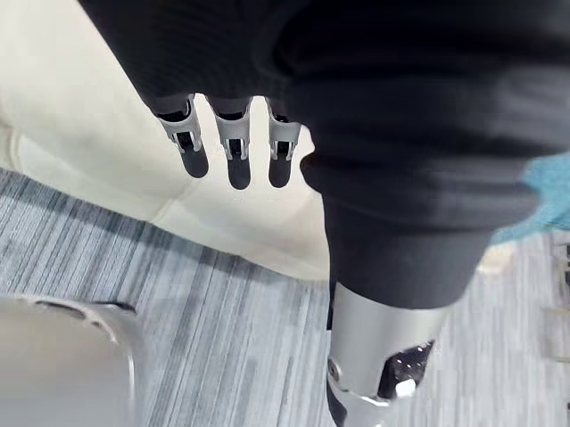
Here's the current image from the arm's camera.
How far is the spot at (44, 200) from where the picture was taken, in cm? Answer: Its depth is about 56.4 cm.
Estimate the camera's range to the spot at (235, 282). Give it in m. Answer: I'd estimate 0.758 m.
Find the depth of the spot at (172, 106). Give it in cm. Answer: Estimated at 10.8 cm.
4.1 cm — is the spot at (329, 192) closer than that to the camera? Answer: no
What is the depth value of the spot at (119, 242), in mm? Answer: The spot at (119, 242) sits about 623 mm away.
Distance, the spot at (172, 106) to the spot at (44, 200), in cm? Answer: 63.8 cm
